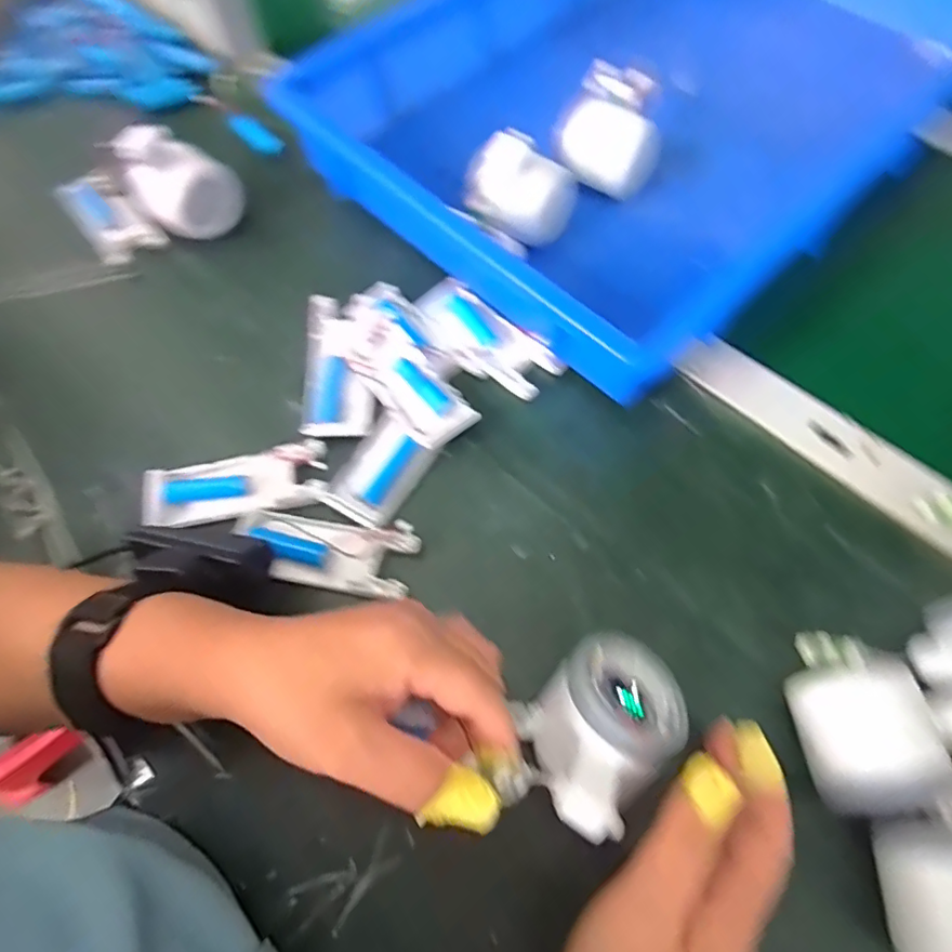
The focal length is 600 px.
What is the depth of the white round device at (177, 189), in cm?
45.1
